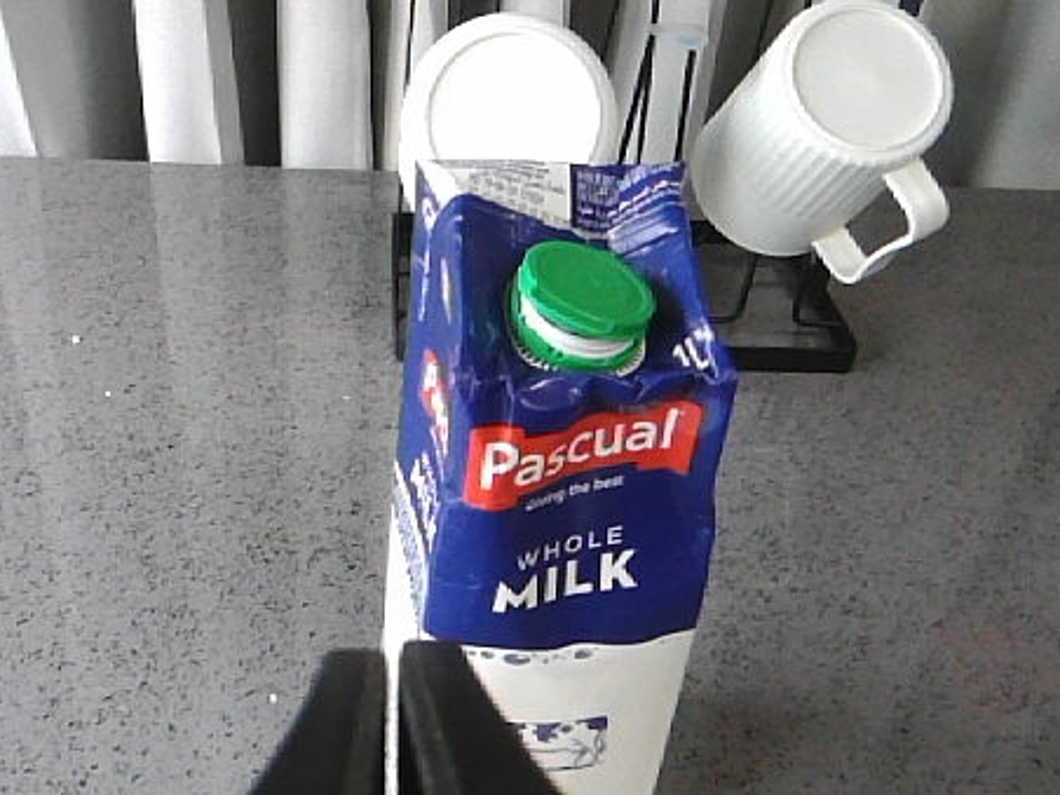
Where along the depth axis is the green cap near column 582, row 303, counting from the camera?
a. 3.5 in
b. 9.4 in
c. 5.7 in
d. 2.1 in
b
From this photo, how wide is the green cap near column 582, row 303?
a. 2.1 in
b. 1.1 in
b
